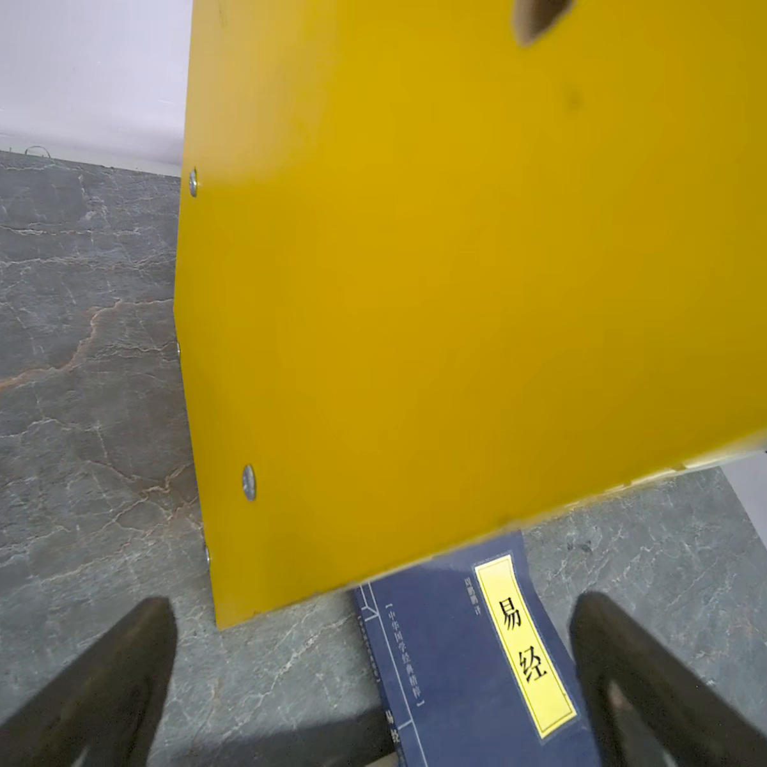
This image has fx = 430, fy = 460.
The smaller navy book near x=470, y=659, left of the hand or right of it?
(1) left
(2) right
(2)

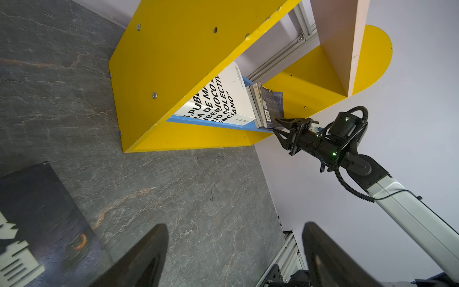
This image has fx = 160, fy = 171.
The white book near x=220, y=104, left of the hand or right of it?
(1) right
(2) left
(2)

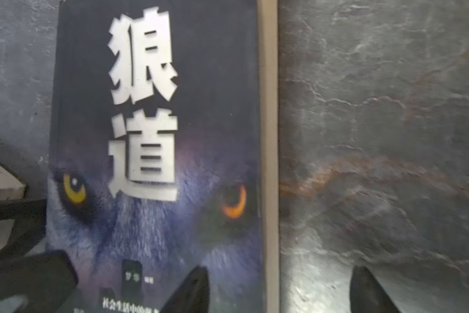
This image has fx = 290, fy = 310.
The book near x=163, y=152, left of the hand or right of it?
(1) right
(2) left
(2)

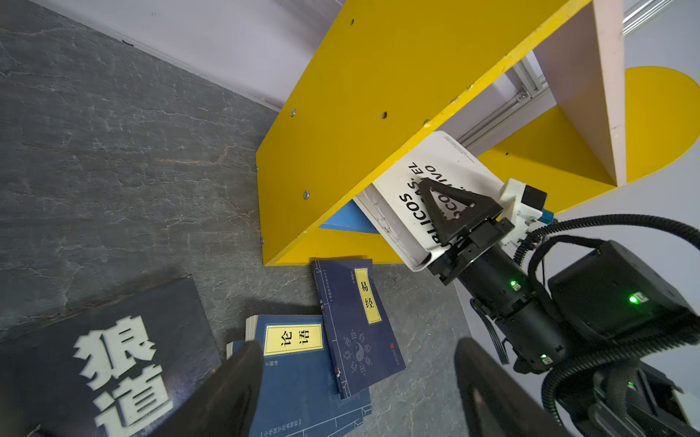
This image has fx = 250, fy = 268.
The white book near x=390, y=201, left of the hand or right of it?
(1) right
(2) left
(1)

